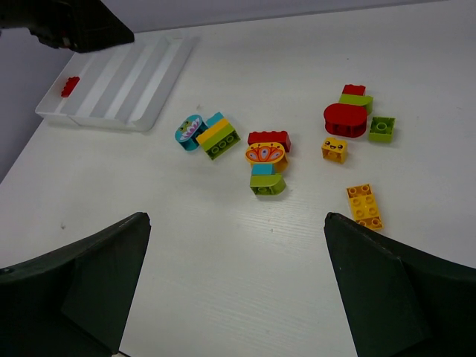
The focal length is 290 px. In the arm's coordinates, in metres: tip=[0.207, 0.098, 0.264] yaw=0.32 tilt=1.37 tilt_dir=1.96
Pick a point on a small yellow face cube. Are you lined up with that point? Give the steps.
Small yellow face cube: at (335, 149)
Spot straight below the gripper: (306, 289)
Offset right in the picture ≈ 0.062 m
Offset up in the picture ≈ 0.182 m
Picture right, in the arm's axes = (cos(yaw), sin(yaw)) = (cos(0.32), sin(0.32)) = (0.949, 0.315)
Picture up, in the arm's axes = (-sin(yaw), cos(yaw)) = (-0.315, 0.949)
Move = offset right · picture right + offset up · picture up = 0.062 · (0.949, 0.315) + 0.182 · (-0.315, 0.949) = (0.002, 0.192) m
Target = tip + move = (0.207, 0.098) + (0.002, 0.192) = (0.209, 0.290) m
Length of the move = √(0.002² + 0.192²) = 0.192 m
Lined up (within 0.02 m)? 0.192 ≥ 0.02, so no
